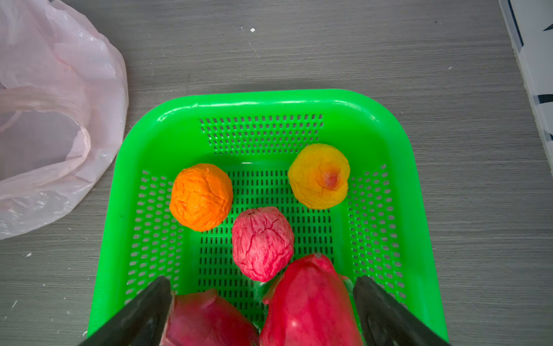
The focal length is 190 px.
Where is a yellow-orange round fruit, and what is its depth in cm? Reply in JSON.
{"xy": [202, 185], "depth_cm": 20.2}
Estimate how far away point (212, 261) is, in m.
0.247
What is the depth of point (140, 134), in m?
0.186
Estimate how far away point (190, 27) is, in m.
0.336
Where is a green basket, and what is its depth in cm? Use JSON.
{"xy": [246, 132], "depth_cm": 21.7}
